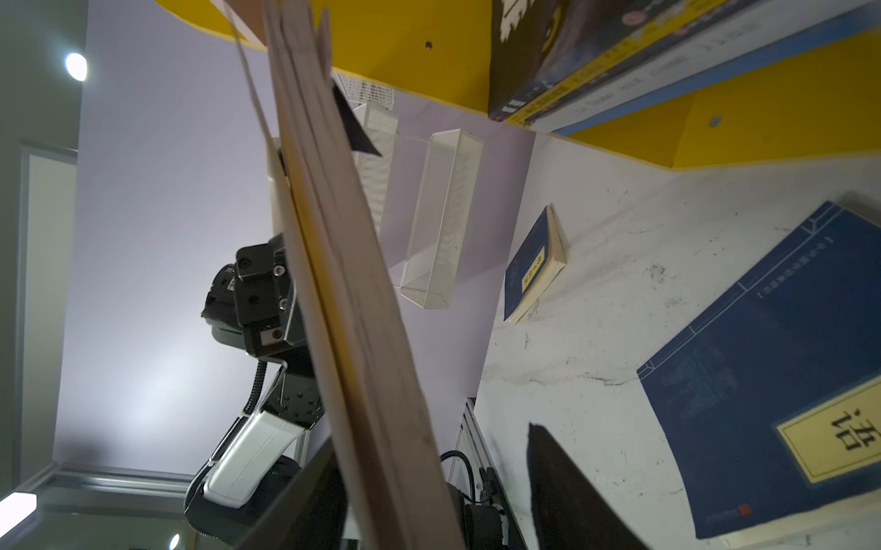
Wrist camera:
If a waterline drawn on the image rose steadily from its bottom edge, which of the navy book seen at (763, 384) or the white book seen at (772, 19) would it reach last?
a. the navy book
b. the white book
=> b
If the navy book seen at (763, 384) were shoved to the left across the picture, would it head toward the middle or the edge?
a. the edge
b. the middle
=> b
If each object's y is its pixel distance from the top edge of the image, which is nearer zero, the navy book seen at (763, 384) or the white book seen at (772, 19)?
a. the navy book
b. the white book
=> b
